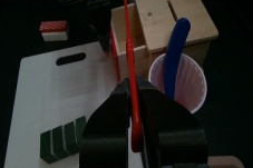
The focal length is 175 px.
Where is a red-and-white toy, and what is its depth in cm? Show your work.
Pixel: (53, 28)
Endpoints: (40, 31), (66, 30)
Apparent size = sqrt((66 - 40)^2 + (31 - 30)^2) = 26 px
Actual size: about 7.3 cm
Depth = focal length * actual size / apparent size = 175 * 7.3 / 26 = 49.1 cm
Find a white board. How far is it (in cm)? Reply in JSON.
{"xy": [37, 100], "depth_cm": 41.8}
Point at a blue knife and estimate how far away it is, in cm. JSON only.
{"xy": [179, 42], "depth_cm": 31.3}
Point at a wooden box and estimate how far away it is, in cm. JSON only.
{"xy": [165, 17], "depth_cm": 37.8}
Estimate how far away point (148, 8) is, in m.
0.395
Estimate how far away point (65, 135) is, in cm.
34.0
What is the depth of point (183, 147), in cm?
7.0
